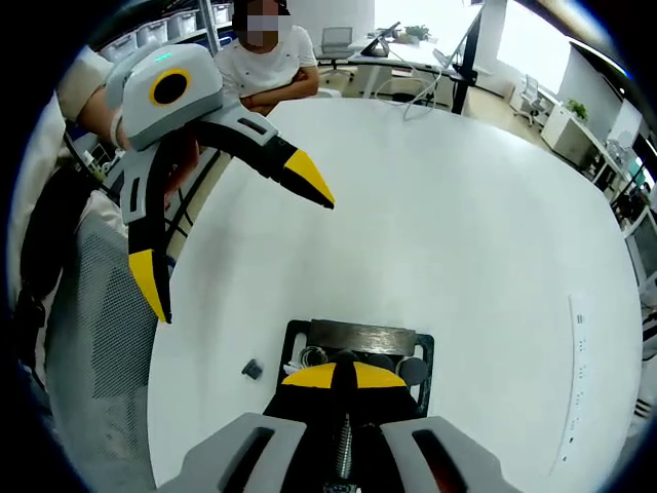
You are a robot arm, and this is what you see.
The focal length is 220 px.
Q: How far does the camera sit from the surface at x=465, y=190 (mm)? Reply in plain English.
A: From where the picture was taken, the surface at x=465, y=190 is about 263 millimeters away.
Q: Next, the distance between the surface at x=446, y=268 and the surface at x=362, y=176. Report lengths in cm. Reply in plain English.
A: distance from the surface at x=446, y=268 to the surface at x=362, y=176 is roughly 16.2 centimeters
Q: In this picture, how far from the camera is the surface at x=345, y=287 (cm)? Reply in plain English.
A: Relative to the camera, the surface at x=345, y=287 sits at a depth of 20.8 centimeters.
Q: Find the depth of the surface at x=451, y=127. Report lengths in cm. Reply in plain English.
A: The distance from the camera to the surface at x=451, y=127 is 35.1 centimeters.
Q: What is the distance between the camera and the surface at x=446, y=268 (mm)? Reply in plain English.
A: The depth of the surface at x=446, y=268 is 211 millimeters.
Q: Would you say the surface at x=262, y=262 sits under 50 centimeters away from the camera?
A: Yes
